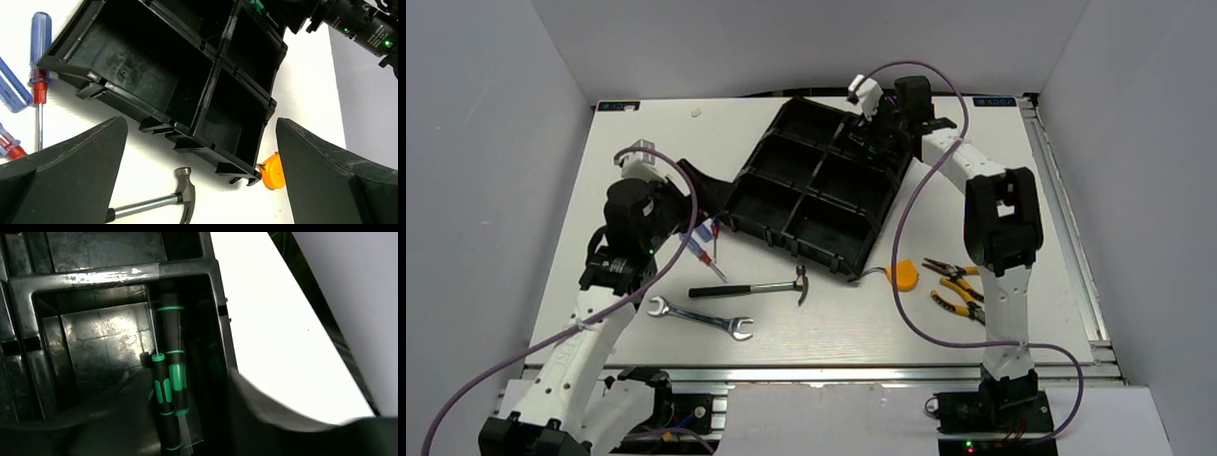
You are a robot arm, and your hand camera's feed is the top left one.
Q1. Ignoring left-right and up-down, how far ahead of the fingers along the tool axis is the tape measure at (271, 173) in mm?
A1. About 122 millimeters

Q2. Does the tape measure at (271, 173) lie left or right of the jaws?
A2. Right

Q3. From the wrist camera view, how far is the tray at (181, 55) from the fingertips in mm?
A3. About 245 millimeters

